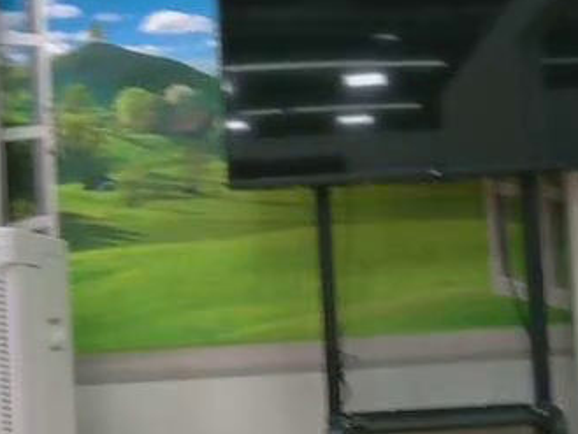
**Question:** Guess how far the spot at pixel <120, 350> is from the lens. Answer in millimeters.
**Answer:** 1888 millimeters.

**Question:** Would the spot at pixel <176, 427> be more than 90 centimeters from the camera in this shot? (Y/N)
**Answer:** Y

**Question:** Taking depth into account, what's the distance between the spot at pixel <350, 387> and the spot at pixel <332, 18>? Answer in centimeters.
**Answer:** The distance is about 92.8 centimeters.

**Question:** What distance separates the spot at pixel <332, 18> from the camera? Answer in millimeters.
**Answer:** Its depth is about 1658 millimeters.

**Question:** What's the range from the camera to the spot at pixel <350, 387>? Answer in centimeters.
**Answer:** Close to 180.5 centimeters.

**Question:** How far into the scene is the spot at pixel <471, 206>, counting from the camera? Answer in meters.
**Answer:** Around 1.826 meters.

